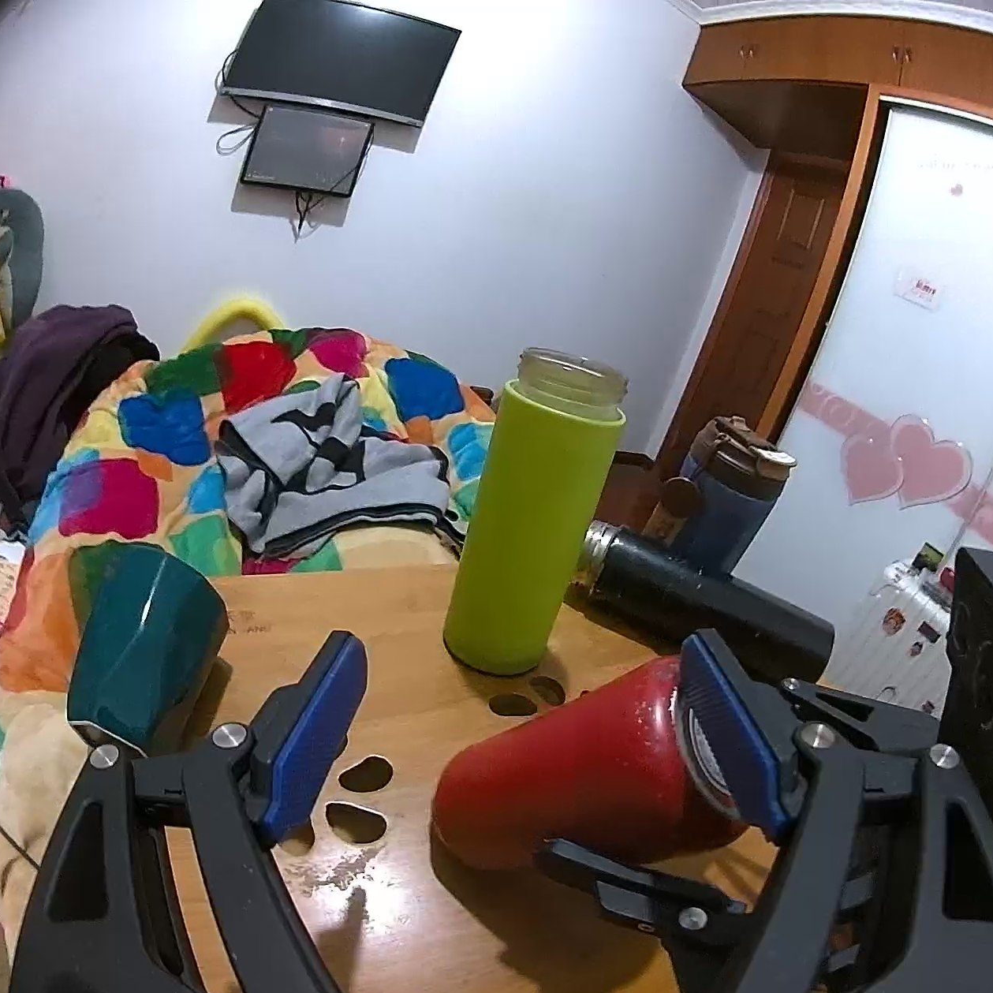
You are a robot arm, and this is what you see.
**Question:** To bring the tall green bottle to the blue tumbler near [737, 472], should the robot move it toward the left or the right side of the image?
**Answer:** right

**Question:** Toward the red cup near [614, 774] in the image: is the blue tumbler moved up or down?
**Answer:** down

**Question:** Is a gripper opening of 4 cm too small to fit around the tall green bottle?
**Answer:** yes

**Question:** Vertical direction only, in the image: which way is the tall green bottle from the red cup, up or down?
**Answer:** up

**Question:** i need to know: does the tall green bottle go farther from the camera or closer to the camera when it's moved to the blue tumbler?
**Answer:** farther

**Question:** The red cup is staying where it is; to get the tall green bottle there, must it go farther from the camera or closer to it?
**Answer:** closer

